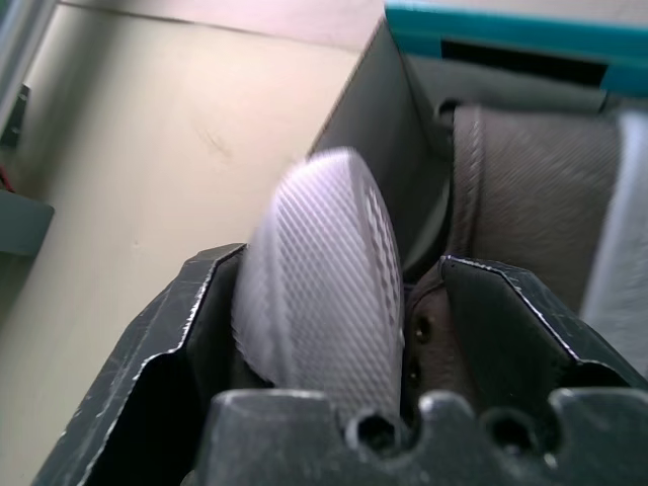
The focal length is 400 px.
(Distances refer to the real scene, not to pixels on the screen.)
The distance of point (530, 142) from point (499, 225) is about 0.024 m.
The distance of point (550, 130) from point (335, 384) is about 0.088 m.
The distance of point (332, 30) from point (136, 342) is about 0.233 m.
